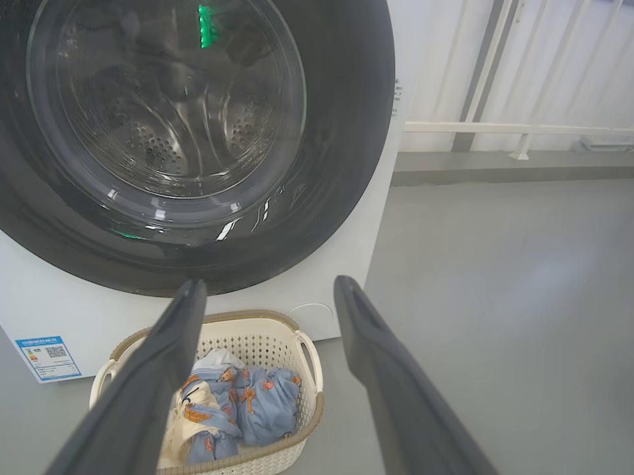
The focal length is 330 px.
Question: i need the depth for the point at 207,377
Answer: 442 mm.

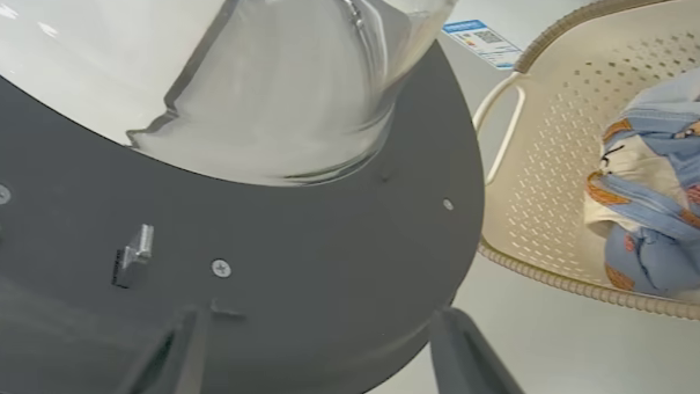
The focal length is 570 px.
Question: i need the depth for the point at 498,52
Answer: 679 mm.

